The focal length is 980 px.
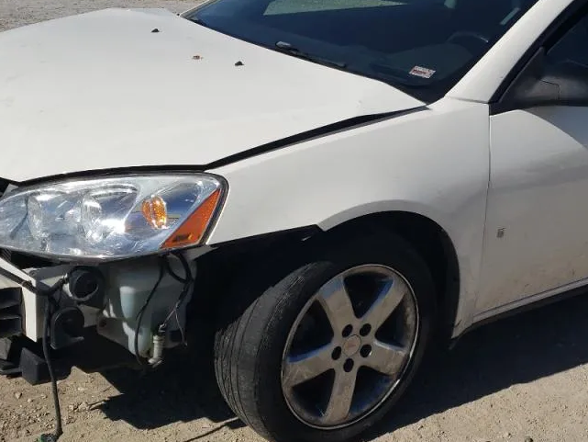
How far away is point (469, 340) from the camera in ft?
13.8

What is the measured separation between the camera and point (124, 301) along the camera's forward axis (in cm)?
285

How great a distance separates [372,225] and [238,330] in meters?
0.55

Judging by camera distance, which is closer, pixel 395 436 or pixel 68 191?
pixel 68 191

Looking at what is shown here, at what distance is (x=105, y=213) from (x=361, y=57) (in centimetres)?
126

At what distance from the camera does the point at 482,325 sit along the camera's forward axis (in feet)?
12.3

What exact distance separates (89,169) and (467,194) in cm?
124

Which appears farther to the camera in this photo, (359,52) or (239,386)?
(359,52)

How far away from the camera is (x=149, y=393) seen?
359 centimetres

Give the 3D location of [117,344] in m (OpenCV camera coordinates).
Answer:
(-0.51, 0.36, 2.95)

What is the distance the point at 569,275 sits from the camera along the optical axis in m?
3.80

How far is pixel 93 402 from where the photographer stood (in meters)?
3.52

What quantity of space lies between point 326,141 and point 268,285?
473 millimetres

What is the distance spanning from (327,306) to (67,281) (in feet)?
2.61

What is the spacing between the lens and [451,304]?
3.47 m

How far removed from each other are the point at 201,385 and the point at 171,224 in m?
1.03

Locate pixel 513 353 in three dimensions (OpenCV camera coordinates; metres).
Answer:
(0.92, 0.55, 4.09)

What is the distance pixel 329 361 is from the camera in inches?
125

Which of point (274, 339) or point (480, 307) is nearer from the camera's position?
point (274, 339)

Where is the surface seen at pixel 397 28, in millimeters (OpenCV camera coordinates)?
(404, -751, 3787)

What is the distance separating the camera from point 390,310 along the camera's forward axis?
3277 millimetres
